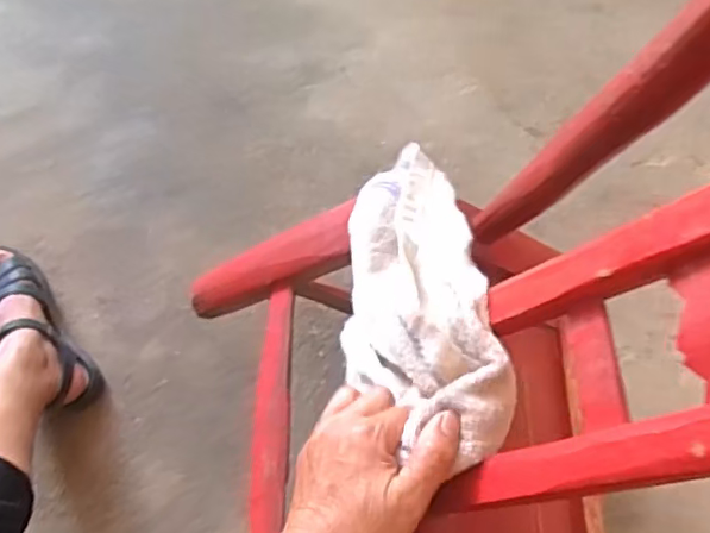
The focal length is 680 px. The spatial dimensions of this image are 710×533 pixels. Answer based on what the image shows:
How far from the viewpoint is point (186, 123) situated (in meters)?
0.965

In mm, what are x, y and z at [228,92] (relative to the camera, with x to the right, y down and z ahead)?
(-185, -255, 993)

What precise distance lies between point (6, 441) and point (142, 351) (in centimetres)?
23.9

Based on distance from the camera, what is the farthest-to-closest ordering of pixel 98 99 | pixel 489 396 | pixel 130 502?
pixel 98 99 → pixel 130 502 → pixel 489 396

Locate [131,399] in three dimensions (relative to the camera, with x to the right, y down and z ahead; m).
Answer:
(-0.272, 0.161, 0.824)

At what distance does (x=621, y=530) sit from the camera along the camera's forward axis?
2.561ft

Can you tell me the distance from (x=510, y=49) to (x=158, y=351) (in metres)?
0.698

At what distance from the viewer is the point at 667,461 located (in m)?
0.289

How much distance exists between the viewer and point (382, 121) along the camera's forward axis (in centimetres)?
99.2

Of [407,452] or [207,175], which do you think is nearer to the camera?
[407,452]

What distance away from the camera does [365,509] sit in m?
0.373

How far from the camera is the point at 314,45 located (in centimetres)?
103.9

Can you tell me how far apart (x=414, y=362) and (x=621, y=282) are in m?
0.144

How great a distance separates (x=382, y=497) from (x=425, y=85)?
76.6 centimetres

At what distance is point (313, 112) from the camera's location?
0.993m

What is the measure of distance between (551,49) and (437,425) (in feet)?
2.741

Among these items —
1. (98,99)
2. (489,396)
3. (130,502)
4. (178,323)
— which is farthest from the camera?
(98,99)

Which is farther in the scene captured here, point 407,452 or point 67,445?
point 67,445

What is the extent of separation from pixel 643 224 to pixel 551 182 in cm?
14.6

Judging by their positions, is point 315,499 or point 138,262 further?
point 138,262

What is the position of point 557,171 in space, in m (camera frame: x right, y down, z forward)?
(0.135, -0.063, 0.453)

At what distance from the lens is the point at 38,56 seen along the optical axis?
98.5 centimetres

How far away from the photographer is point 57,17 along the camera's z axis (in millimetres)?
1008
